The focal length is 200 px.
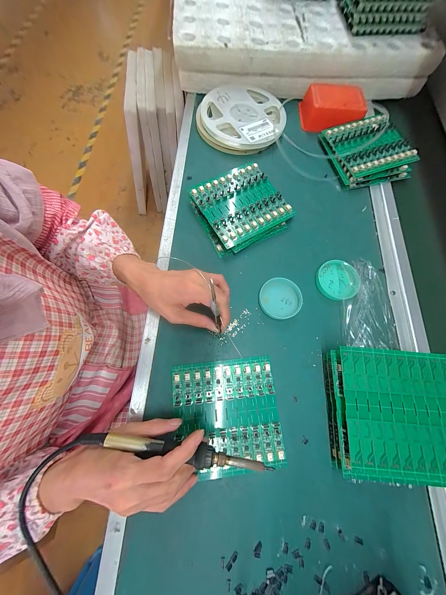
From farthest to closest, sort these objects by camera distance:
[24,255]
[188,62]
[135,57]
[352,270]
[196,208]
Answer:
[135,57] → [188,62] → [196,208] → [352,270] → [24,255]

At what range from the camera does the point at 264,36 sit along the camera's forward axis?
1.318ft

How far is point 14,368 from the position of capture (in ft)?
0.604

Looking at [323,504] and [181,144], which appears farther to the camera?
[181,144]

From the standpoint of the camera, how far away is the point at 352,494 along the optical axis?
24.4 centimetres

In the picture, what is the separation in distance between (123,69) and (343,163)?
2.332 meters

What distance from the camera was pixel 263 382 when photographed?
0.900 feet

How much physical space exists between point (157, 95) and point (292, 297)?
37.10 inches

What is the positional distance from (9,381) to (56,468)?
11.4 cm

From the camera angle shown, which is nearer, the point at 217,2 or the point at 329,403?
the point at 329,403

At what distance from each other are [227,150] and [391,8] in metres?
0.425

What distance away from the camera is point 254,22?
16.15 inches

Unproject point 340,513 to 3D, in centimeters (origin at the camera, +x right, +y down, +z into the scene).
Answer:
(14.2, 26.1, 23.7)

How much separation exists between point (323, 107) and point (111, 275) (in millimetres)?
524

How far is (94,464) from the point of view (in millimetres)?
200

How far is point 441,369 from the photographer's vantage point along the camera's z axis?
249mm

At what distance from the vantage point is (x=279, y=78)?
426 millimetres

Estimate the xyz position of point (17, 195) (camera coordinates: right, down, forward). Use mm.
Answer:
(-223, -110, 212)

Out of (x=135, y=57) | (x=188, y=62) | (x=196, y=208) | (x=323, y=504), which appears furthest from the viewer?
(x=135, y=57)

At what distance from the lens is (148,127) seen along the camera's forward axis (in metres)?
0.778

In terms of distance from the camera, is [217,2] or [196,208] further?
[217,2]

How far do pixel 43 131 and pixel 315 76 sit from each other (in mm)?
1983

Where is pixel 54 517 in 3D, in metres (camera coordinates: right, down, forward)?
(-0.184, 0.240, 0.213)
